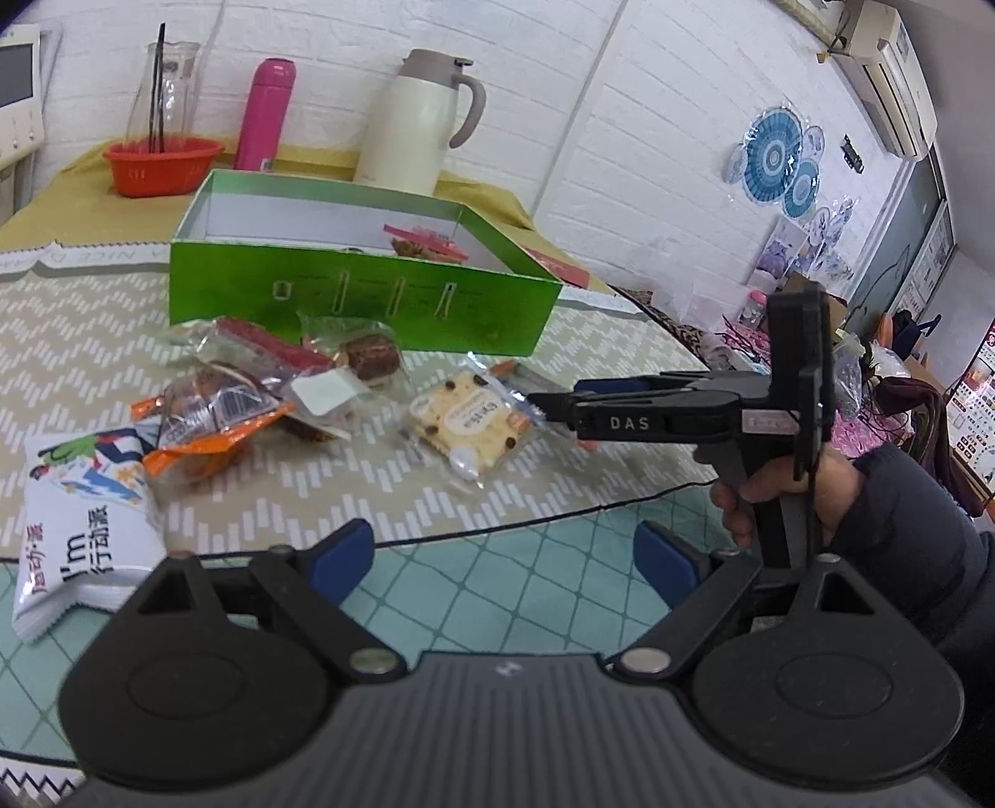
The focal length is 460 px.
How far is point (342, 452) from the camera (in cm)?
22.3
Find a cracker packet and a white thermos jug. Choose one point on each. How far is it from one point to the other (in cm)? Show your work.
Cracker packet: at (467, 422), depth ≈ 25.7 cm
White thermos jug: at (409, 138), depth ≈ 56.9 cm
Difference in the image plane ≈ 41.7 cm
Depth difference = 56.9 − 25.7 = 31.2 cm
Total distance = √(difference in the image plane² + depth difference²) = √(41.7² + 31.2²) = 52.1 cm
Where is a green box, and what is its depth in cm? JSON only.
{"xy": [233, 265], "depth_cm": 21.9}
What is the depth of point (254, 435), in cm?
20.6
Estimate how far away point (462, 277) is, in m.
0.300
